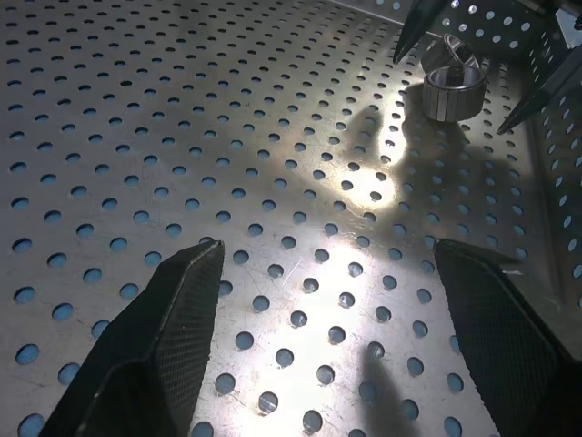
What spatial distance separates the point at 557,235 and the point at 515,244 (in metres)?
0.03

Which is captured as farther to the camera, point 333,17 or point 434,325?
point 333,17

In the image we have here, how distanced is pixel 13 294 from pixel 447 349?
0.16 m

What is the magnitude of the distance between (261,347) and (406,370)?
2.06 inches

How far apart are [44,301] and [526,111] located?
24.9cm

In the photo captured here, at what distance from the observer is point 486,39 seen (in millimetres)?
305

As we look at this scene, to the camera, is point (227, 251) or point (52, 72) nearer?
point (227, 251)

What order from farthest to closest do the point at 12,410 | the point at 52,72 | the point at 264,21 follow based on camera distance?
the point at 264,21 > the point at 52,72 > the point at 12,410

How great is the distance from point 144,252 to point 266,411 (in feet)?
0.25

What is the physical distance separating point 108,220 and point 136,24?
17.2 cm

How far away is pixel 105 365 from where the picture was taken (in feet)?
0.19

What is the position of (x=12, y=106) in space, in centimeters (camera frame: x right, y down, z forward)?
(-14.3, -5.9, 18.0)

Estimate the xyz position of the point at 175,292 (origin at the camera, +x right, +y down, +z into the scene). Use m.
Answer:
(-0.023, 0.014, 0.072)

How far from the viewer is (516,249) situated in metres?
0.17

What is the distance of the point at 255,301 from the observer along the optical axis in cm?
13.5

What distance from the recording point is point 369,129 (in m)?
0.21

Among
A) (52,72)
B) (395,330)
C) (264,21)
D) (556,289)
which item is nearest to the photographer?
(395,330)

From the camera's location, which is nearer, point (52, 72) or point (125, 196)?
point (125, 196)

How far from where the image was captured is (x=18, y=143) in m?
0.17

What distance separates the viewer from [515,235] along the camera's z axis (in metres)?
0.18

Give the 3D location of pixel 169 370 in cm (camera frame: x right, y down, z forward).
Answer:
(-2.2, 2.7, 6.5)

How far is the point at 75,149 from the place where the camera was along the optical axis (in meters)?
0.17

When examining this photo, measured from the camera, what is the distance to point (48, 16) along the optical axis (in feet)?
0.77
